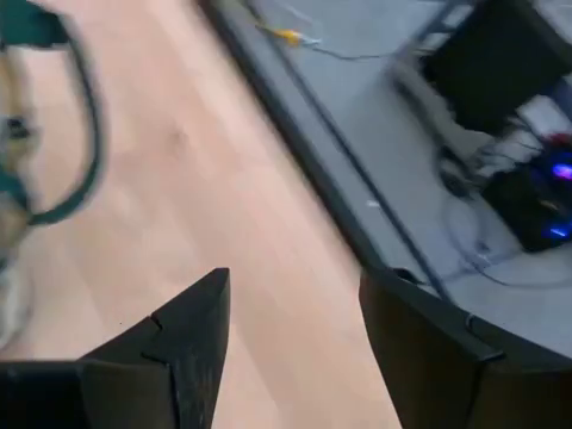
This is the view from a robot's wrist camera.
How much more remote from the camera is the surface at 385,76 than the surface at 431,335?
~2.354 m
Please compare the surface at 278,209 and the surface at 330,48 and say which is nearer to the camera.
the surface at 278,209
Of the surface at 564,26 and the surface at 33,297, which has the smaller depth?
the surface at 33,297
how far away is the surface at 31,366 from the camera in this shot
~0.033 m
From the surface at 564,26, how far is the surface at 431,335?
~2.681 m
